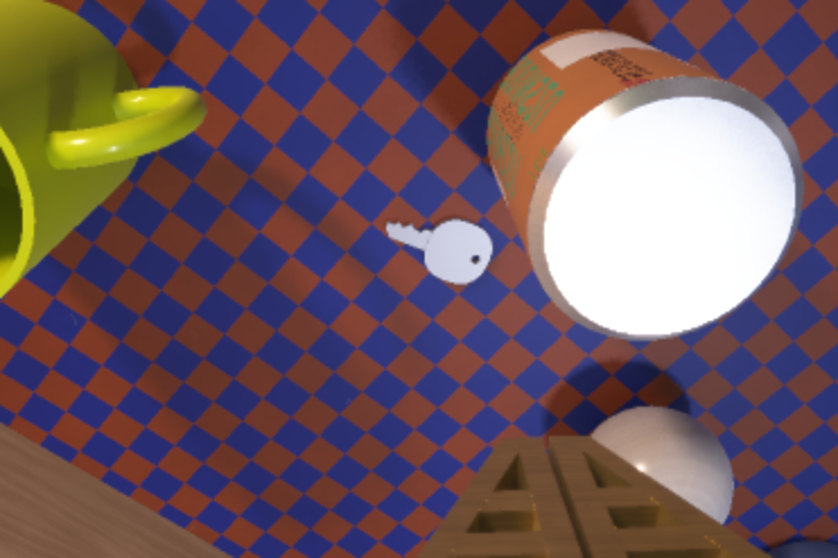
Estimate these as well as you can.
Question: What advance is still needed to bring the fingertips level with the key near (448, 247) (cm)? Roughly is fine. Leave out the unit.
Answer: 22

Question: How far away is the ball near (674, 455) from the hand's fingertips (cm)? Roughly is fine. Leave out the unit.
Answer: 23

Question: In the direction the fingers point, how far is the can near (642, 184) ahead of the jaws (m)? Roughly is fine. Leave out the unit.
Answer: 0.11

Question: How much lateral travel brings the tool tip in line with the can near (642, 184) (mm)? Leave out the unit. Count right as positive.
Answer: 47

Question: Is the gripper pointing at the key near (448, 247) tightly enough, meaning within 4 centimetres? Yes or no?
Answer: no

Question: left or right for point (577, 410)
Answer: right

